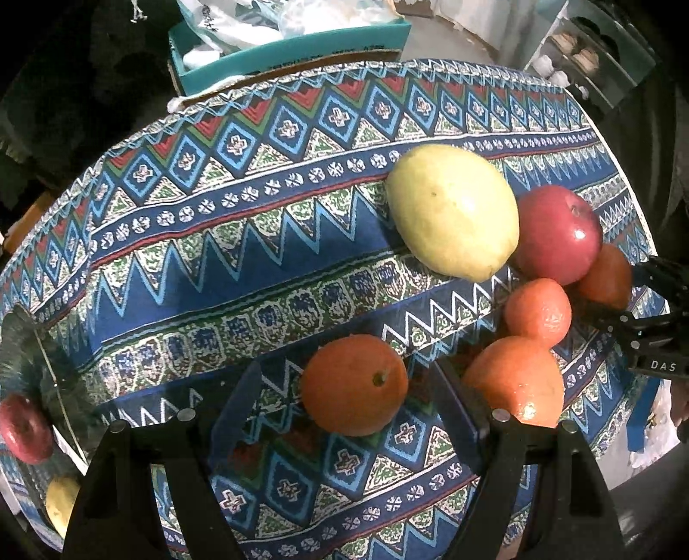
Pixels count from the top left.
What's the spatial distance between the spot at (503, 223) and the spot at (537, 356)?
1. 67 mm
2. 37 mm
1
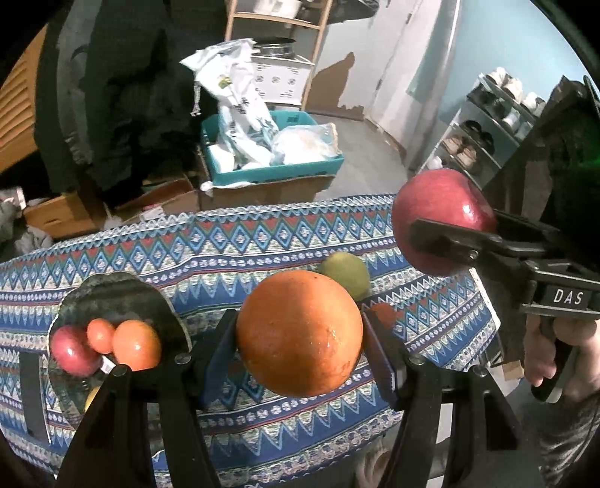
What's the spatial distance between the spot at (414, 377) and the spot at (373, 290)?
1. 682 mm
2. 328 mm
3. 158 mm
4. 1419 mm
2
